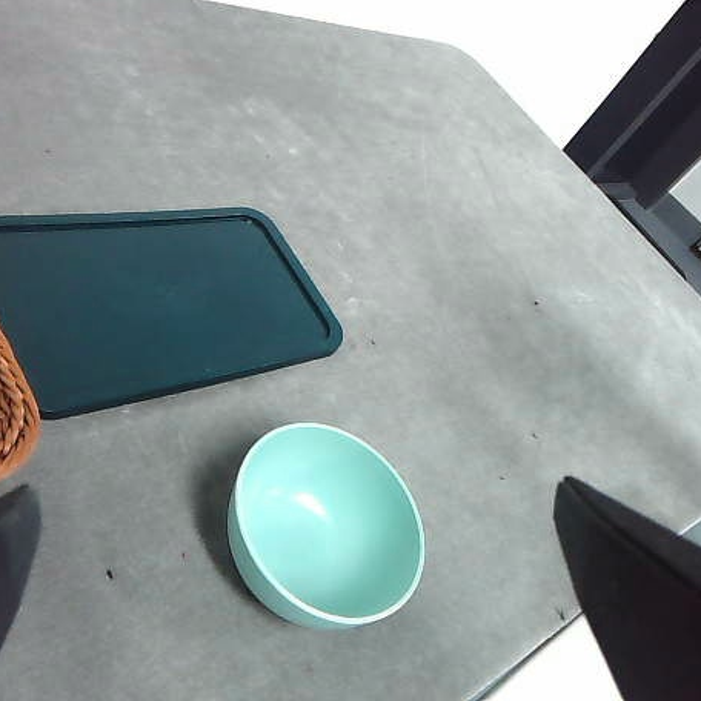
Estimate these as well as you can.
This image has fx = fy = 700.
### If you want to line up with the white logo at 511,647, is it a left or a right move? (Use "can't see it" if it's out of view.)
can't see it

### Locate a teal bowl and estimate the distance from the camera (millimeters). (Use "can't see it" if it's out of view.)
328,524, 445 mm

